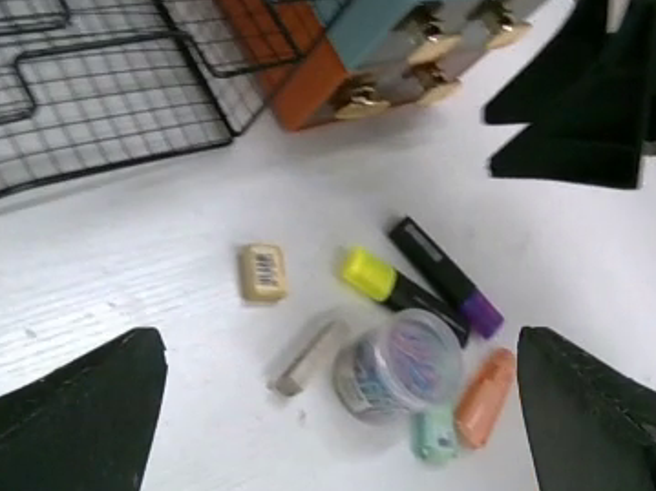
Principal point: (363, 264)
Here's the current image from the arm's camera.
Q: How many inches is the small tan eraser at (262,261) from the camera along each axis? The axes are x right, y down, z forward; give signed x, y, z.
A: [-2.4, -0.1, 16.9]
